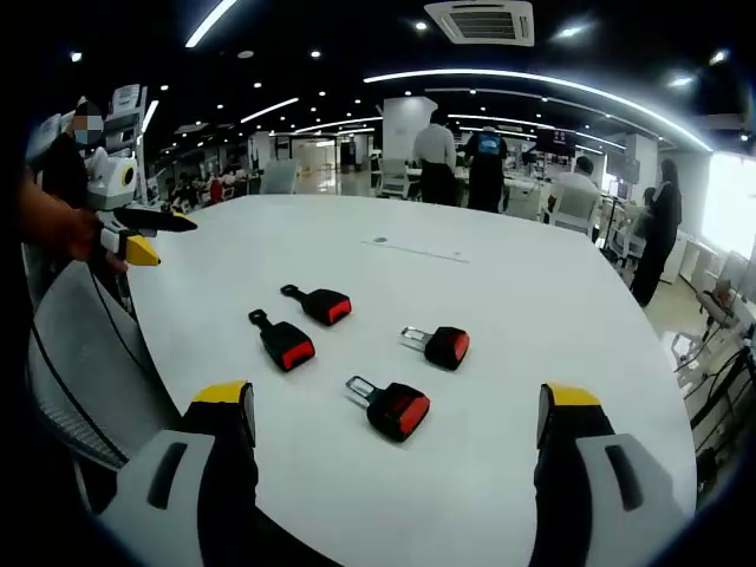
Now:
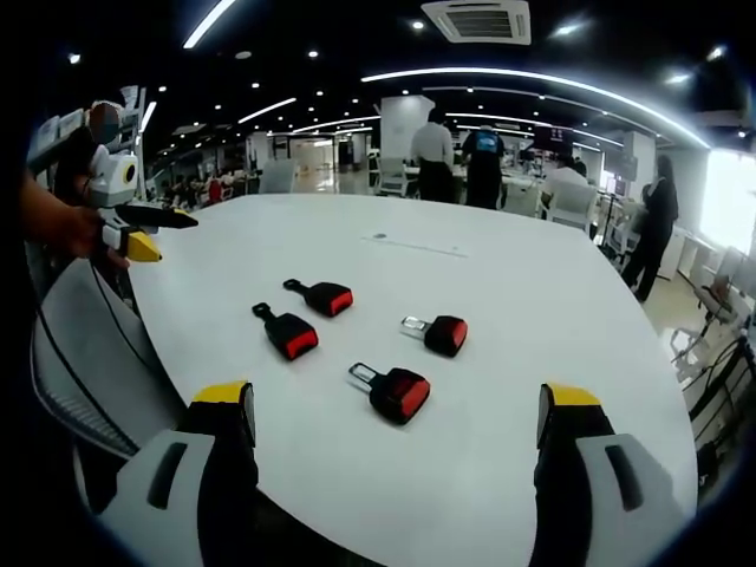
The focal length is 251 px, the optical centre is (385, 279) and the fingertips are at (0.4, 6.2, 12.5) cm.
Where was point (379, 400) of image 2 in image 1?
[377, 416]
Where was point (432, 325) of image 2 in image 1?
[433, 336]
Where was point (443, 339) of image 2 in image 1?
[444, 350]
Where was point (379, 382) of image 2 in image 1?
[377, 397]
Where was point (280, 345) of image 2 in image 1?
[276, 355]
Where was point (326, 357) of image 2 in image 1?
[323, 368]
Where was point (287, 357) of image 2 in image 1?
[283, 368]
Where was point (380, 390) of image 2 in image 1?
[378, 406]
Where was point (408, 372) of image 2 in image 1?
[407, 388]
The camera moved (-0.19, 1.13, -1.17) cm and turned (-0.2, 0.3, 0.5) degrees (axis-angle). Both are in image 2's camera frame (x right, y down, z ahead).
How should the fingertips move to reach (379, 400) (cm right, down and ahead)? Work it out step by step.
In image 1: (377, 416)
Lens distortion: too large to triangulate
Depth by eye ≈ 23.0 cm
Right of the camera ≈ -0.6 cm
Down from the camera ≈ 12.1 cm
From the fingertips = (right, down, depth) − fingertips = (-0.6, 12.1, 23.0) − (0.4, 6.2, 12.5) = (-1.0, 5.9, 10.5) cm
Between the fingers? no
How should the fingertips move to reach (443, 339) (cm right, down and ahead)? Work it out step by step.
In image 1: (444, 350)
Lens distortion: too large to triangulate
Depth by eye ≈ 30.9 cm
Right of the camera ≈ 7.4 cm
Down from the camera ≈ 7.7 cm
From the fingertips = (right, down, depth) − fingertips = (7.4, 7.7, 30.9) − (0.4, 6.2, 12.5) = (7.0, 1.5, 18.4) cm
Between the fingers? no
